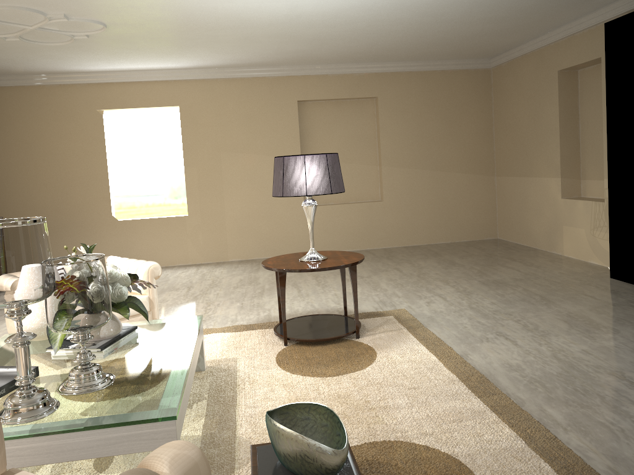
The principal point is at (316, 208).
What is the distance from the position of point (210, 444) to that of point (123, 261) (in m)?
1.95

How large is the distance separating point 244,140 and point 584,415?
520 centimetres

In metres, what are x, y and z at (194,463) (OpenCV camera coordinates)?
(-0.25, 0.52, 1.12)

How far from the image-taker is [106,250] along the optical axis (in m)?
6.64

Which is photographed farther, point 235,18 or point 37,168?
point 37,168

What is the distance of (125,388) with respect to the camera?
254 inches

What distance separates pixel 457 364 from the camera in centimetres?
292

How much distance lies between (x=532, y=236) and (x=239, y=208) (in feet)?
11.6

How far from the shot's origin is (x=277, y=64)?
6602mm

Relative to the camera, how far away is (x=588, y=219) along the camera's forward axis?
17.6 ft

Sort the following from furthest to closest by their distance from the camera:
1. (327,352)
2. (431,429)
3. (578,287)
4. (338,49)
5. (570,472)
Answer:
(338,49), (578,287), (327,352), (431,429), (570,472)

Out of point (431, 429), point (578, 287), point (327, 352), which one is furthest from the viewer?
point (578, 287)

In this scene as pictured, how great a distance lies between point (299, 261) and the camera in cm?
355

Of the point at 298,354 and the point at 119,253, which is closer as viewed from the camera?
the point at 298,354

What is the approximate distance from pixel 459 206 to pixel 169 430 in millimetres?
5922

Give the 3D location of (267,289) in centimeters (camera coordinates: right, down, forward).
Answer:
(-46, 76, 509)

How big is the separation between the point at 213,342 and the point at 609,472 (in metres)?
2.38

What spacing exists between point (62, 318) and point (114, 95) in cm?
505

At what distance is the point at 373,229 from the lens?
707 centimetres

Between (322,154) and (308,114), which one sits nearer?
(322,154)

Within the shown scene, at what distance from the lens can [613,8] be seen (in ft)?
15.6

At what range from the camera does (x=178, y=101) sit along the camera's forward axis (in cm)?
664

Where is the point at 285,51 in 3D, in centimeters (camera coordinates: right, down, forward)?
(-34, -169, 590)
